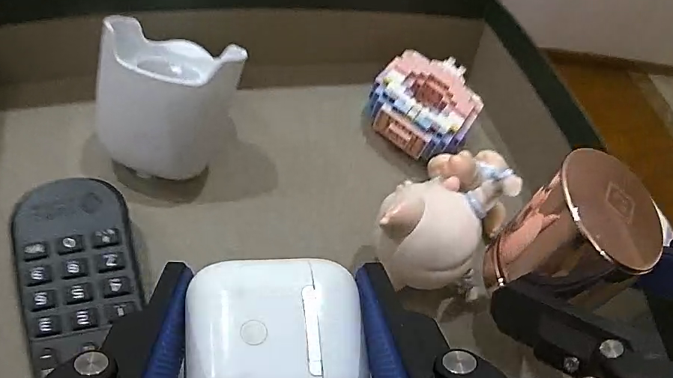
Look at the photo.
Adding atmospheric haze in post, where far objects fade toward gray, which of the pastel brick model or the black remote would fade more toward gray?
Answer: the pastel brick model
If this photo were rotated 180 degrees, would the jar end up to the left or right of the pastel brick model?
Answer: left
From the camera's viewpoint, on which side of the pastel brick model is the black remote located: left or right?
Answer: left
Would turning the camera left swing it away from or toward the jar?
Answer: away from
